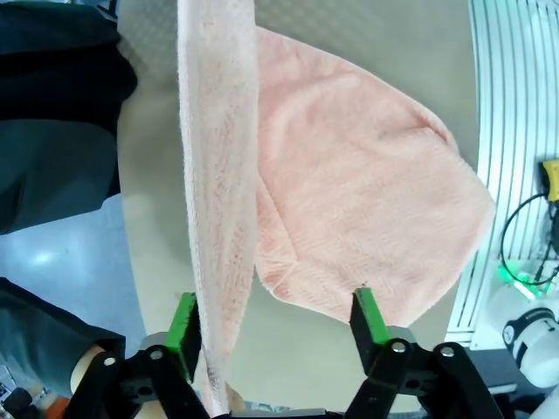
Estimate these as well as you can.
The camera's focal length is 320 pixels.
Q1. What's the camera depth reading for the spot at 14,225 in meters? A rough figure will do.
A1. 0.35 meters

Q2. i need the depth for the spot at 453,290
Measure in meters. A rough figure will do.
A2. 0.46 meters

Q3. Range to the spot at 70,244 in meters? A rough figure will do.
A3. 1.73 meters

